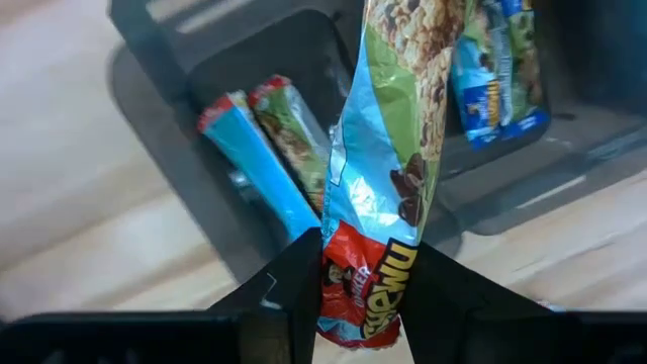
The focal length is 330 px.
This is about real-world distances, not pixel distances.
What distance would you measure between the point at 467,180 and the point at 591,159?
11.8 centimetres

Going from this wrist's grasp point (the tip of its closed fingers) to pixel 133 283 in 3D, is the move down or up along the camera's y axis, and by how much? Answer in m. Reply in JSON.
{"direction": "down", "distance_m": 0.065}

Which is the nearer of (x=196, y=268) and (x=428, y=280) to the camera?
(x=428, y=280)

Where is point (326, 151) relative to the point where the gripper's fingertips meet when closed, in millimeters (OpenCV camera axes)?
(-10, -44, 128)

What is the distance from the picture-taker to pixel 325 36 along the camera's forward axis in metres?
0.234

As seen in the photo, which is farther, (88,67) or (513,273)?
(513,273)

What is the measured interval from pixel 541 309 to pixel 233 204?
237 mm

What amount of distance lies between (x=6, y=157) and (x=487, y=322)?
323 millimetres

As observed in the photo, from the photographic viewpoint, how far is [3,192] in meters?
0.245

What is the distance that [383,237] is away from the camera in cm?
7.9

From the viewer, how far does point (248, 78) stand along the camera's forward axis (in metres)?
0.236

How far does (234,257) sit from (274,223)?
0.154ft

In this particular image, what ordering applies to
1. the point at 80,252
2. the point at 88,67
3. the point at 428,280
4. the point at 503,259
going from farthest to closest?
1. the point at 503,259
2. the point at 80,252
3. the point at 88,67
4. the point at 428,280

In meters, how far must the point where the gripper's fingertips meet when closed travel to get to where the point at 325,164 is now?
0.132

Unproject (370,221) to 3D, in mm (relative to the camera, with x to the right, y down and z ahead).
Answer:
(11, 9, 80)

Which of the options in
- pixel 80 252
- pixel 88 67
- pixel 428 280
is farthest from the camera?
pixel 80 252

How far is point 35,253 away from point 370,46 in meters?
0.318

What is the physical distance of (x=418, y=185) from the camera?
0.077 metres

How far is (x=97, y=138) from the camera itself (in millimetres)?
241

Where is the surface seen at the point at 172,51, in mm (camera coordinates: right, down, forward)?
(-108, -94, 228)

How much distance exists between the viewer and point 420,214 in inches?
3.08

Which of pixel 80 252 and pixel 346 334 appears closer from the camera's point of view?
pixel 346 334

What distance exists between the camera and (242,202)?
0.872 ft

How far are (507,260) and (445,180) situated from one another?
0.369ft

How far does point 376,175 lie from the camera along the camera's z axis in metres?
0.079

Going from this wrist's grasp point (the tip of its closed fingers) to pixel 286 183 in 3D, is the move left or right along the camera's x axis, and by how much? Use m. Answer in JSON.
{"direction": "left", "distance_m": 0.039}

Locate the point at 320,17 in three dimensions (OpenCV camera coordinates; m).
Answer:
(-0.004, -0.118, 0.230)
